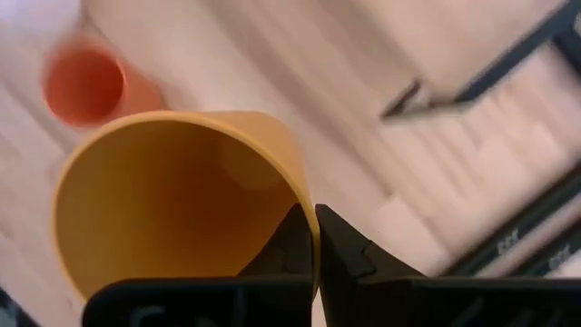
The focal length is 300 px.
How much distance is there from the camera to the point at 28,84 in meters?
0.370

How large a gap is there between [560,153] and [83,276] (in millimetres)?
489

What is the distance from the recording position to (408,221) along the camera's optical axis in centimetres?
38.8

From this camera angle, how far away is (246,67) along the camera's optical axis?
0.372 metres

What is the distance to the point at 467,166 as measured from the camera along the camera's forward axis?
37.9 centimetres

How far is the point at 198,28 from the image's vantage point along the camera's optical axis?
36.7 centimetres

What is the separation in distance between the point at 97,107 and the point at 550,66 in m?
0.525

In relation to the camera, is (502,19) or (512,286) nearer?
(512,286)

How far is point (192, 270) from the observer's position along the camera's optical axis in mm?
131

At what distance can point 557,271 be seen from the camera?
381 mm

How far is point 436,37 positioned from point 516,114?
138mm

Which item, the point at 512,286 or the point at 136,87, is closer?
the point at 512,286

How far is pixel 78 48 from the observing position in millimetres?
270

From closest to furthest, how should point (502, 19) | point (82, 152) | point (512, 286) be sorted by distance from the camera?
point (512, 286), point (82, 152), point (502, 19)

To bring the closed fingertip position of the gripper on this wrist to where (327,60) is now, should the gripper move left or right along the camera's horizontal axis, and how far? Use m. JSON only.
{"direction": "right", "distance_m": 0.038}

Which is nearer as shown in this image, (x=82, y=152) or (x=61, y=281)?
(x=82, y=152)

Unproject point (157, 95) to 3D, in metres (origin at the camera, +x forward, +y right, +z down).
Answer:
(0.342, -0.153, -0.082)

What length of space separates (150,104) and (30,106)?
0.615 ft

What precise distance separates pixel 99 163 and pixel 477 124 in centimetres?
41.1

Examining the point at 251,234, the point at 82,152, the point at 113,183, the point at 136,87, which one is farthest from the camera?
the point at 136,87

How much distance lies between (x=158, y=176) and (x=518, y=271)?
17.63 inches

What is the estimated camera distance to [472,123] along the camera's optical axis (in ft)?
1.220

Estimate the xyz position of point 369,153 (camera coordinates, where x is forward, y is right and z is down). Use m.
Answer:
(0.381, 0.104, -0.016)

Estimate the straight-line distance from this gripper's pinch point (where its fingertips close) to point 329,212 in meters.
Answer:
0.010

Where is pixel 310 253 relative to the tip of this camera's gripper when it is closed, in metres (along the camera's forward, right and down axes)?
(-0.039, -0.005, 0.002)

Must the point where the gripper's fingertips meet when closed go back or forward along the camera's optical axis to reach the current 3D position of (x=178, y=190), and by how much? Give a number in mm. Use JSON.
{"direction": "forward", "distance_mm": 45}

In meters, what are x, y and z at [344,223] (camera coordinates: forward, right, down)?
(0.089, 0.017, 0.017)
